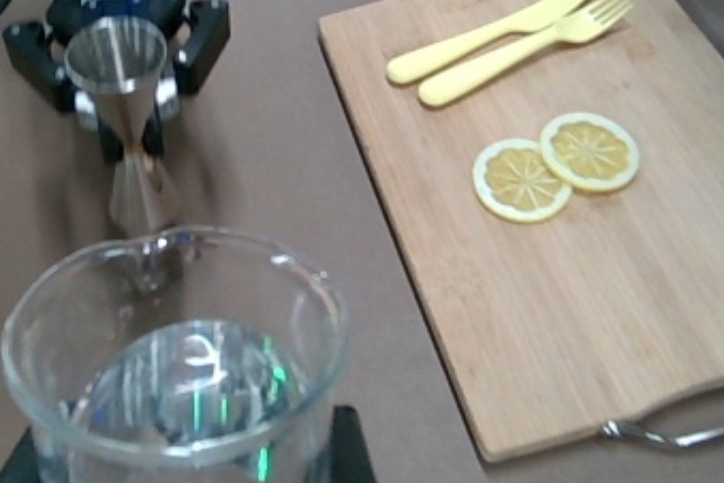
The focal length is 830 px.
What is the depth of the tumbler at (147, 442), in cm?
13.0
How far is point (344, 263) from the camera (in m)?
0.502
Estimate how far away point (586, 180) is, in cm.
48.3
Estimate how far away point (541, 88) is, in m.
0.535
